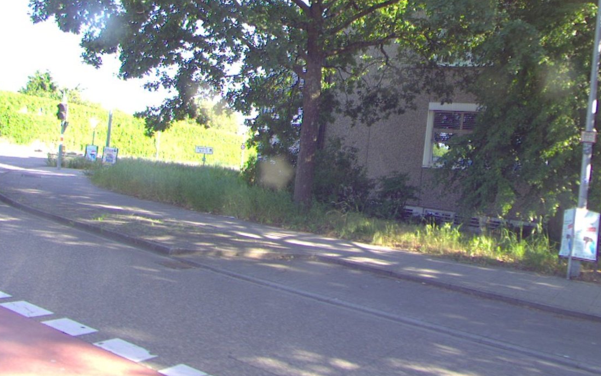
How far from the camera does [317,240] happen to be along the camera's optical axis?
36.6 ft

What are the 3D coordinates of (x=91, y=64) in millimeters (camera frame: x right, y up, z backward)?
(-5643, 3224, -15087)

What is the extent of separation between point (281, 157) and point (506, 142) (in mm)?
7565

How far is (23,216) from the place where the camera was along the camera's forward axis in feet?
37.9

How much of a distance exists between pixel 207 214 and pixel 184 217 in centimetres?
122

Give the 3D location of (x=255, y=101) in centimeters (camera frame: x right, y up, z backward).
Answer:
(-154, 288, -1884)

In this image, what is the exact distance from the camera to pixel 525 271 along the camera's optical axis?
9.69m

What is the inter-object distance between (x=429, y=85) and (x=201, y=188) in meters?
8.76

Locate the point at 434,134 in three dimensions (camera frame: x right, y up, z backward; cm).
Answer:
(518, 201, -2054)

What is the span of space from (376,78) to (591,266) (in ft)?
33.6

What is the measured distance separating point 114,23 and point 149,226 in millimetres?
4681

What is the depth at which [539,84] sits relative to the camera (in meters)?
11.5

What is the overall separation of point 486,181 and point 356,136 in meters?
10.6

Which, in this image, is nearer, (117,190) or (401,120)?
(117,190)

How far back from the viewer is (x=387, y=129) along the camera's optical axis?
2149 cm

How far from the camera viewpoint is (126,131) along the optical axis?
2934 inches

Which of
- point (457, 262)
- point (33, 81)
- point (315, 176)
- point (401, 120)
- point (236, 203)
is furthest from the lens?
point (33, 81)

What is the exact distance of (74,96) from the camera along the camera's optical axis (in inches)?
2818

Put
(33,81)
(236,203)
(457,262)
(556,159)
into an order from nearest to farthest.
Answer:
(457,262), (556,159), (236,203), (33,81)

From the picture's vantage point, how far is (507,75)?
38.0ft

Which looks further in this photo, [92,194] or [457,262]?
[92,194]

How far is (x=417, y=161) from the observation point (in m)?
20.7

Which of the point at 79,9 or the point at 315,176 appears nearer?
the point at 79,9
